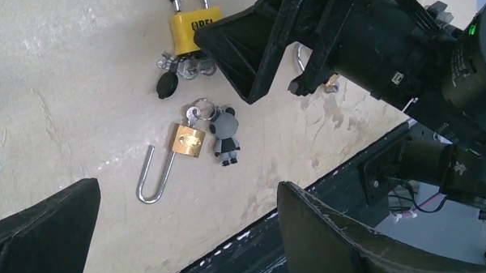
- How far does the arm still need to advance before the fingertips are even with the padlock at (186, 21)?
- 18.5 cm
